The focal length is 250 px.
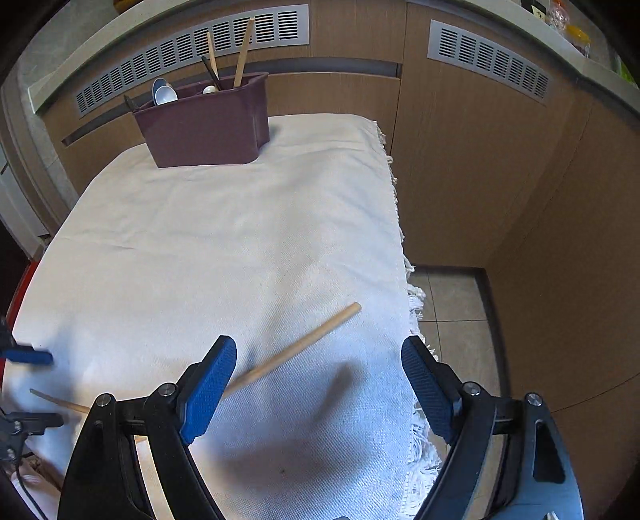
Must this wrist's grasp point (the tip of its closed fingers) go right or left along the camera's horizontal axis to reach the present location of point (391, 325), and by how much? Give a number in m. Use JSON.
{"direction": "right", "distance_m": 0.047}

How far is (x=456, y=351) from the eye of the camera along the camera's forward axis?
2.109 feet

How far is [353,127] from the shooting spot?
0.32 meters

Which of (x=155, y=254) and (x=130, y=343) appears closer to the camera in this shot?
(x=130, y=343)

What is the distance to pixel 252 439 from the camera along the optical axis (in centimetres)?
11.5

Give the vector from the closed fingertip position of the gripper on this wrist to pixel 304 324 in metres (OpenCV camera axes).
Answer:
(-0.010, -0.003, 0.025)

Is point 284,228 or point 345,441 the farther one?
point 284,228

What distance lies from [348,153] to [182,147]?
22.1 centimetres

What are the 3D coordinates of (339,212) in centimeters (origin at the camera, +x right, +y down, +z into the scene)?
(1.8, -5.1, 20.8)

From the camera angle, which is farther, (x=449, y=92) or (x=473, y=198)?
(x=473, y=198)

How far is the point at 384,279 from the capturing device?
0.18m

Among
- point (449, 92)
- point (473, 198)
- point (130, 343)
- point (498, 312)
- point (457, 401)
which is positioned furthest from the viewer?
point (498, 312)

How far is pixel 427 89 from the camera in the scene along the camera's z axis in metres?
0.31

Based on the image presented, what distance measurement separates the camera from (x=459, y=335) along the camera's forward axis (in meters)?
0.67

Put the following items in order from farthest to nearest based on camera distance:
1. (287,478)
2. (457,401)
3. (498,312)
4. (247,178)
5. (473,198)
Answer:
(498,312) → (473,198) → (247,178) → (287,478) → (457,401)

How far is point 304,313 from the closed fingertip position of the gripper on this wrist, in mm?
33

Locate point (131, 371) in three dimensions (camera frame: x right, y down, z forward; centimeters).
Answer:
(-14.1, 7.5, 13.4)

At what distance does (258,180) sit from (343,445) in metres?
0.26

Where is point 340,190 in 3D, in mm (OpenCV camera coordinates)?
(21, -77, 226)

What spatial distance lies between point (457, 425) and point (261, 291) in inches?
5.80

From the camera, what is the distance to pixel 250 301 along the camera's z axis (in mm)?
169

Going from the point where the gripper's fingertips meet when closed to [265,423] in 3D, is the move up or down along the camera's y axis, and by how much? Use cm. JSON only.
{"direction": "down", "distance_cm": 5.1}

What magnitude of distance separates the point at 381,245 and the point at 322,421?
13.7cm

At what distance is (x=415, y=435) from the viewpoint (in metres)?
0.12

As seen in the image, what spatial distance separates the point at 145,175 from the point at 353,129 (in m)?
0.32

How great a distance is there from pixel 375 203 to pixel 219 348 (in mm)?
185

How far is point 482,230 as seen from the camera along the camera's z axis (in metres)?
0.56
